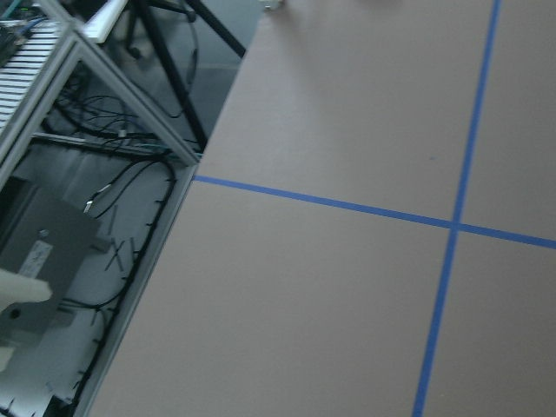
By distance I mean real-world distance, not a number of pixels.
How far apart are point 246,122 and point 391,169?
10.67 inches

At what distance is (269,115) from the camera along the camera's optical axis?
0.690m

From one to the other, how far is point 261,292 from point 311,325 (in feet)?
0.281

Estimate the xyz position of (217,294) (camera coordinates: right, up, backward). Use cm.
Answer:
(-8.7, -12.0, -57.9)

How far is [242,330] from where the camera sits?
0.543 meters

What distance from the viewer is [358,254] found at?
53.3 cm

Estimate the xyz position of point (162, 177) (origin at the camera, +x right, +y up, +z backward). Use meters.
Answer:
(-0.467, 0.131, -1.624)

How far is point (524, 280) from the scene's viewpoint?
1.486 ft

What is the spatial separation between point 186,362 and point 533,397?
41.1 cm

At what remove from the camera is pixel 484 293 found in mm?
461

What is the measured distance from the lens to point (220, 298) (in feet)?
1.888

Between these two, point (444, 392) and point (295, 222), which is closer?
point (444, 392)

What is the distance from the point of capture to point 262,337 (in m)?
0.529

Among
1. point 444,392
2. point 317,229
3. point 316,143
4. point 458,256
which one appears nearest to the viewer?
point 444,392

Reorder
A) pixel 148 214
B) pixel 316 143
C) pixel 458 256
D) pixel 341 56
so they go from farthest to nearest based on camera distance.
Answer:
1. pixel 148 214
2. pixel 341 56
3. pixel 316 143
4. pixel 458 256

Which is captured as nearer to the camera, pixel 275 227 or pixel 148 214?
pixel 275 227

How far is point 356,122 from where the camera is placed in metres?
0.623

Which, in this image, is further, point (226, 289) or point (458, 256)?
point (226, 289)

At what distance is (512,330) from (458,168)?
0.696ft

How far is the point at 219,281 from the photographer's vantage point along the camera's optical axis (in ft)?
1.926

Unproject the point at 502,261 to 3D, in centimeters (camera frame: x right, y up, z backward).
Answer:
(26.2, -5.9, -46.9)

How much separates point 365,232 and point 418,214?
2.84 inches

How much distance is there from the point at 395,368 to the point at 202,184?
0.406 meters
